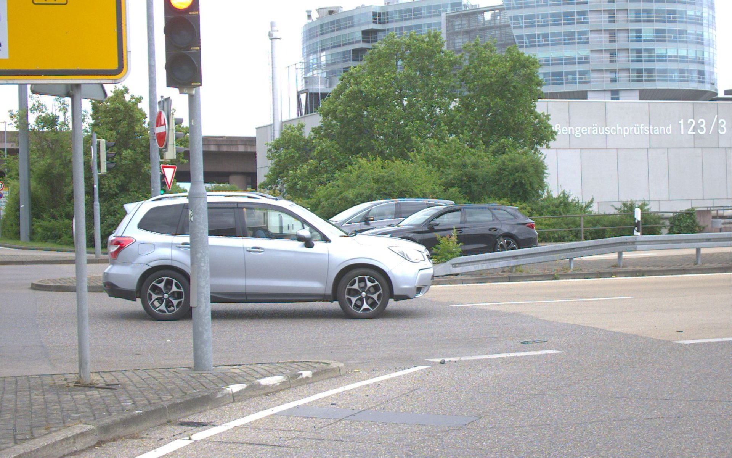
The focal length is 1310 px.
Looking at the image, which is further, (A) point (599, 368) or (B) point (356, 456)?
(A) point (599, 368)

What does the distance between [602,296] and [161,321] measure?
24.6 feet

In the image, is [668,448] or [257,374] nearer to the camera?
[668,448]

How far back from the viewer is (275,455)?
7883mm

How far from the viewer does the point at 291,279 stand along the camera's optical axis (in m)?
17.4

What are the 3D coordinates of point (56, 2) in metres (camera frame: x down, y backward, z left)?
(-1.72, -10.19, 2.39)

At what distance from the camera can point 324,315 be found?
18.2 meters

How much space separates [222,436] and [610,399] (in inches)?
134

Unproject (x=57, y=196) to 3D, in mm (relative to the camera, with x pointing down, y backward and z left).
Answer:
(-1361, -64213, 15024)

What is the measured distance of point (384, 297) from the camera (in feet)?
57.1

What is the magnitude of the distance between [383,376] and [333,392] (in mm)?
1275

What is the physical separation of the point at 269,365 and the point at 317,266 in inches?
187

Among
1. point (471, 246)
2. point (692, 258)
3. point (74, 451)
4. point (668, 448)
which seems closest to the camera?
point (74, 451)

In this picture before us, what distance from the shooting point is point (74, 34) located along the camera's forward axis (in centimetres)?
1022

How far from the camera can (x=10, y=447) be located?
24.6 feet

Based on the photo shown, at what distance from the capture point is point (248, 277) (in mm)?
17455

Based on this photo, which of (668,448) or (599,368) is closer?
(668,448)

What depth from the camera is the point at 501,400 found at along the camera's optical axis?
10.3m

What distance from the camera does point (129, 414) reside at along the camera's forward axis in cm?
866

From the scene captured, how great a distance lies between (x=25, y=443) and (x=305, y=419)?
2.18 m

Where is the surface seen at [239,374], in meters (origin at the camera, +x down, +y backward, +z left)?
(1.28, -11.19, 1.06)

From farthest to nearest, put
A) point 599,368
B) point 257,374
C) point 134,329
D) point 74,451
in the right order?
point 134,329 > point 599,368 > point 257,374 > point 74,451

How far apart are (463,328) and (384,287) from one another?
152cm
